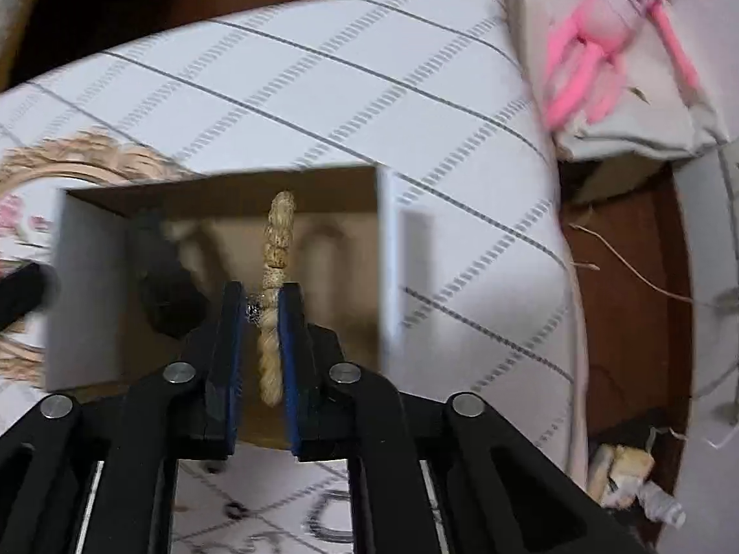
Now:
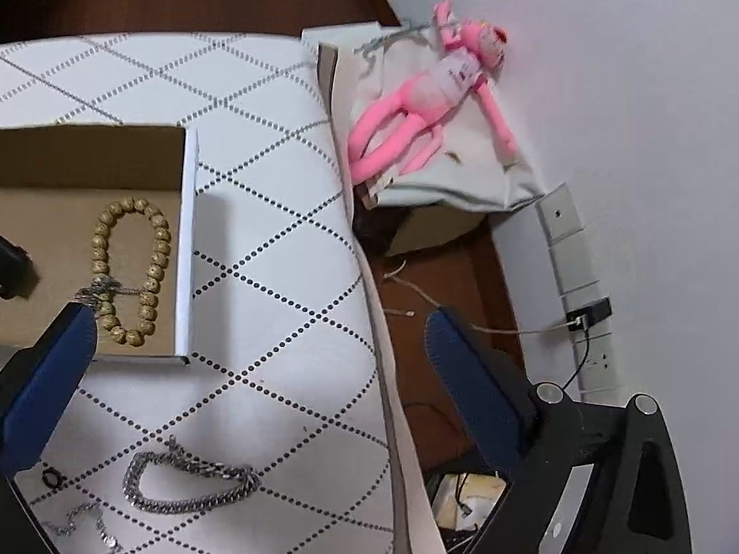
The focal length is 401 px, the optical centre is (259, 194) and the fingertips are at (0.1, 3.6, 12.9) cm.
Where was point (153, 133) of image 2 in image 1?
[340, 173]
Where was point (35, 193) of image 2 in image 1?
[204, 221]
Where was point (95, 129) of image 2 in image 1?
[271, 173]
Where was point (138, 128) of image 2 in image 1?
[321, 170]
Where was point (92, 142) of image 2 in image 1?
[268, 183]
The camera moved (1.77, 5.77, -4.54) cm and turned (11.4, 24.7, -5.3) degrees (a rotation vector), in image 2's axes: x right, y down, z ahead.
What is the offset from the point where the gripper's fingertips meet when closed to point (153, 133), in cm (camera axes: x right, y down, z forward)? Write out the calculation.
Same point in image 1: (340, 173)
Lens distortion: small
With the camera's turn undone = (340, 173) rotated by (-11.4, -24.7, 5.3) degrees = (162, 254)
Disparity in y = 254 - 133 = 121 px
Pixels from centre = 254 - 194 = 60 px
Depth = (focal length * move down - pixels from centre * move ahead) / disparity = (401 * 5.77 - 60 * (-4.54)) / 121 = (2313.77 - (-272.4)) / 121 = 2586.17 / 121 = 21.4 cm
Right of the camera: about -5.8 cm
Down from the camera: about -3.3 cm
From the fingertips = (right, down, depth) - fingertips = (-5.8, -3.3, 21.4) - (0.1, 3.6, 12.9) = (-5.9, -6.9, 8.5) cm
Between the fingers? no
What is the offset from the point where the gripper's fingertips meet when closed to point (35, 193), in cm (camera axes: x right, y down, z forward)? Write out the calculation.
Same point in image 1: (204, 221)
Lens distortion: significant, but it mostly cancels in the depth
With the camera's turn undone = (204, 221) rotated by (-11.4, -24.7, 5.3) degrees = (-10, 301)
Disparity in y = 301 - 193 = 108 px
Pixels from centre = 301 - 194 = 107 px
Depth = (focal length * move down - pixels from centre * move ahead) / disparity = (401 * 5.77 - 107 * (-4.54)) / 108 = (2313.77 - (-485.78)) / 108 = 2799.55 / 108 = 25.9 cm
Right of the camera: about -16.2 cm
Down from the camera: about -0.1 cm
From the fingertips = (right, down, depth) - fingertips = (-16.2, -0.1, 25.9) - (0.1, 3.6, 12.9) = (-16.3, -3.7, 13.0) cm
Between the fingers? no
